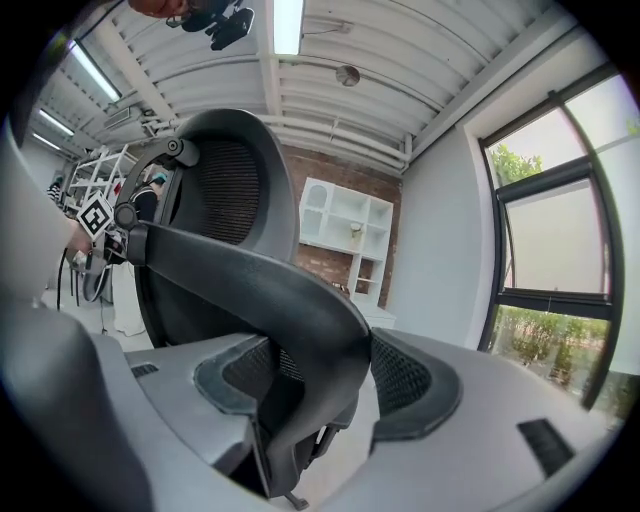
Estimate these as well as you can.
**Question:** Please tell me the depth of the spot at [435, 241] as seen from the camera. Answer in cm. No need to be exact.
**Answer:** ~126cm.

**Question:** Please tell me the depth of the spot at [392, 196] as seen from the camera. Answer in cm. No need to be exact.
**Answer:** ~193cm.

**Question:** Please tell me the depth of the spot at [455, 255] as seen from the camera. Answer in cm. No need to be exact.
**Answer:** ~101cm.

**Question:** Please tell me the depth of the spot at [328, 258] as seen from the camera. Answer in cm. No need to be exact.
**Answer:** ~176cm.

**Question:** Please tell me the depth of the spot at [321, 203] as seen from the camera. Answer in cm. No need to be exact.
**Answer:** ~148cm.

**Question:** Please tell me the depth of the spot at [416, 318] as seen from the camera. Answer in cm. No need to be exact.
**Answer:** ~128cm.

